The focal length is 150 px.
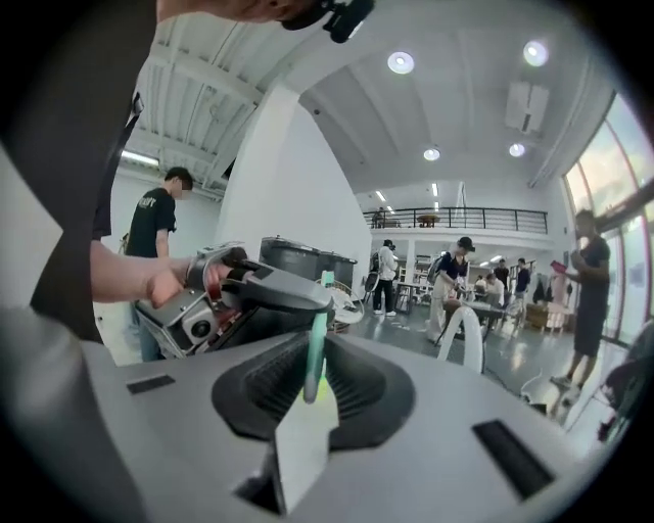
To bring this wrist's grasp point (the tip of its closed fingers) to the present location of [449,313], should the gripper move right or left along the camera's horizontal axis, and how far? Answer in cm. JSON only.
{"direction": "right", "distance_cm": 131.3}

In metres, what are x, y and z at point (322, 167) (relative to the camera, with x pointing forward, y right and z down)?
(2.568, 0.051, -1.722)

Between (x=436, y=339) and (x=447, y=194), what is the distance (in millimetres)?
6669

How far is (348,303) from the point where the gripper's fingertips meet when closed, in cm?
146.8

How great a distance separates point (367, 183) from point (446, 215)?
12.019 feet

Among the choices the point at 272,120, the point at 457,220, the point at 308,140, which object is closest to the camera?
the point at 272,120

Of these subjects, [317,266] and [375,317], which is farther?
[375,317]

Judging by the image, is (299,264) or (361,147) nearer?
(299,264)

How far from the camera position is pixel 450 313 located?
1236 mm

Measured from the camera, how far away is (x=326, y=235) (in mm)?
2644

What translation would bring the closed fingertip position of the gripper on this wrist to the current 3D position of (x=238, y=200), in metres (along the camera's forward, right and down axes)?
(0.676, -0.449, -0.395)

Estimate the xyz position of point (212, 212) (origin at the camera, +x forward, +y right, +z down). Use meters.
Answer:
(3.588, -2.901, -1.304)

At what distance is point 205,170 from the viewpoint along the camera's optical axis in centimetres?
265.9

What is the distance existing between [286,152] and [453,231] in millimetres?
5519

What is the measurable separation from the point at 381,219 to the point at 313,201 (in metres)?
4.820

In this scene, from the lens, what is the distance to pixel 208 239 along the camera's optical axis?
3566mm

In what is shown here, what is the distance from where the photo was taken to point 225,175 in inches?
101.18

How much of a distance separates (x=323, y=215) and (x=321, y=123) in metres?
4.477

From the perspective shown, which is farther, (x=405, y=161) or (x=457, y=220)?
(x=405, y=161)

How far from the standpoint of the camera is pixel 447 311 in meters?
1.256

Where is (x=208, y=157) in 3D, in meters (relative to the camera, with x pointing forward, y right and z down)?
(2.129, -2.000, -1.874)

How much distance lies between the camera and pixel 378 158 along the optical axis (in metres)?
5.601

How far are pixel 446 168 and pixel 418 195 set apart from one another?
1.775 meters

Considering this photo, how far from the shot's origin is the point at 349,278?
2.097 m

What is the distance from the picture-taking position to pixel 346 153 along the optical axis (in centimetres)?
575.8

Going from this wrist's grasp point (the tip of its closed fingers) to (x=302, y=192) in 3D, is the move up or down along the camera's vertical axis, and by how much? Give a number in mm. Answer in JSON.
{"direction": "up", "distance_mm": 1079}

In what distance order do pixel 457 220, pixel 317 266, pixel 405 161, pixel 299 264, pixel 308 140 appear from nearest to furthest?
pixel 299 264 → pixel 317 266 → pixel 308 140 → pixel 457 220 → pixel 405 161
